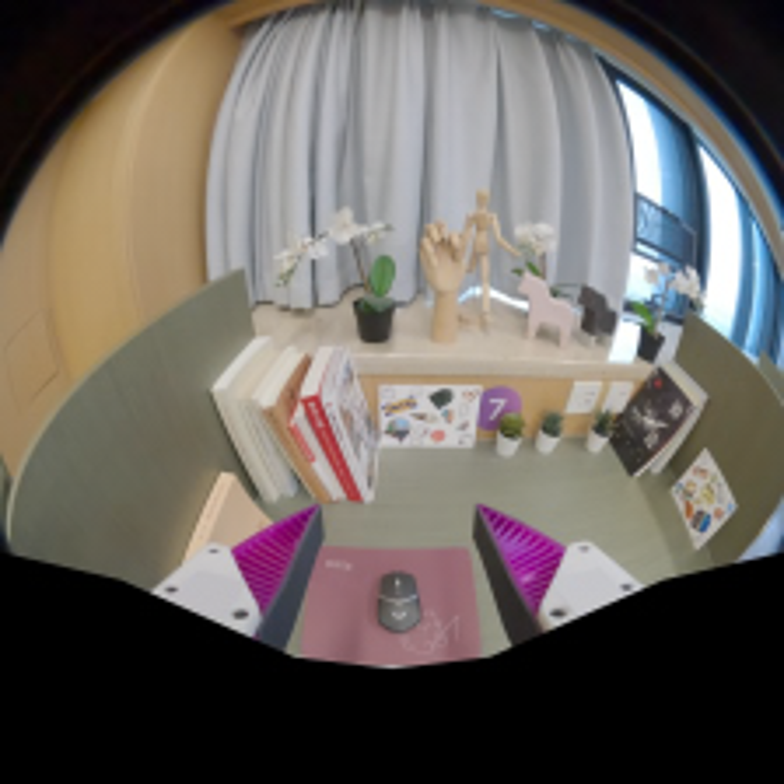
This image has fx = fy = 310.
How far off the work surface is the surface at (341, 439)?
16.5 centimeters
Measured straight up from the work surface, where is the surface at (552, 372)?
18.6 centimeters
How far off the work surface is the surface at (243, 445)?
15.4 centimeters
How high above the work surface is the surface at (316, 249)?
41.8 centimeters
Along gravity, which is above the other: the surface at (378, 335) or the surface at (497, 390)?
The surface at (378, 335)
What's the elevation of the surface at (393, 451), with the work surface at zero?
0.0 centimeters
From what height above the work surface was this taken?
48.6 centimeters
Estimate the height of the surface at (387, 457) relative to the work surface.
0.0 centimeters
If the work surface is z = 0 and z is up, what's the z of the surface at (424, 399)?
11.9 centimeters
